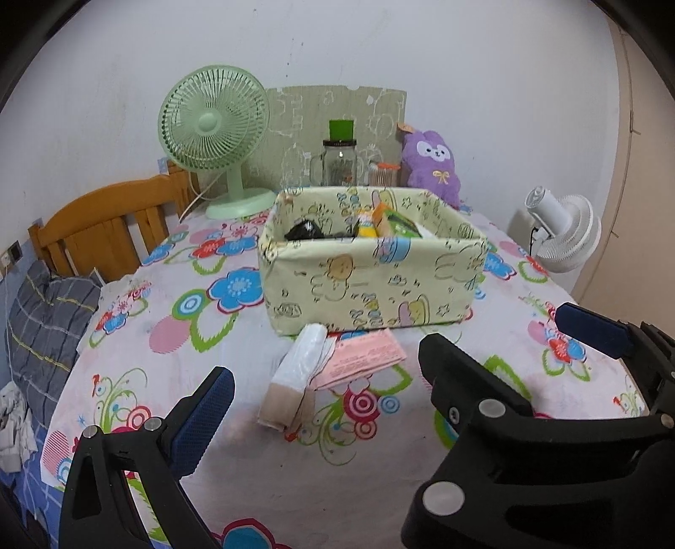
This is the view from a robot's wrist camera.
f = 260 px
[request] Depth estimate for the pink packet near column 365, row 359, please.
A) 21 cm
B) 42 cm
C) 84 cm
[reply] A)
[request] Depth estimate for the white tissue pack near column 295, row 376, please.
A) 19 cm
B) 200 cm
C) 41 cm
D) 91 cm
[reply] A)
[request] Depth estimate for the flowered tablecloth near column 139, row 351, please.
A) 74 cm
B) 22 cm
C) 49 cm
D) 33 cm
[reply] B)
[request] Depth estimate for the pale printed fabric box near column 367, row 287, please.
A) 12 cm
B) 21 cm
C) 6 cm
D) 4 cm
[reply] B)
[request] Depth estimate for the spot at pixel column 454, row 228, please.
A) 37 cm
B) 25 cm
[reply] B)
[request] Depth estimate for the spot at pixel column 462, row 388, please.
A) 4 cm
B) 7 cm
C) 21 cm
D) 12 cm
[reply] B)
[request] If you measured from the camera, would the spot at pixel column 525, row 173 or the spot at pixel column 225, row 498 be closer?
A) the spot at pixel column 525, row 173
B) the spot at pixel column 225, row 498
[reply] B)
